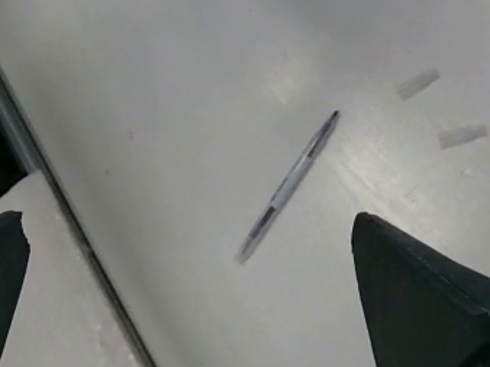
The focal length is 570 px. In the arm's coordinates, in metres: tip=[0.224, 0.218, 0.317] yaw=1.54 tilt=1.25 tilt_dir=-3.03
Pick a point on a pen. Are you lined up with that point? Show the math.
Pen: at (321, 138)
Spot straight below the gripper: (363, 313)
Gap right in the image ≈ -0.021 m
Gap up in the image ≈ 0.137 m
Image right, in the arm's axes = (cos(yaw), sin(yaw)) = (cos(1.54), sin(1.54)) = (0.031, 1.000)
Image up, in the arm's axes = (-sin(yaw), cos(yaw)) = (-1.000, 0.031)
Move = gap right × image right + gap up × image up = -0.021 × (0.031, 1.000) + 0.137 × (-1.000, 0.031) = (-0.138, -0.017) m
New position = tip + move = (0.224, 0.218) + (-0.138, -0.017) = (0.086, 0.201) m
Distance to move = √((-0.138)² + (-0.017)²) = 0.139 m
Lined up (within 0.02 m)? 0.139 ≥ 0.02, so no
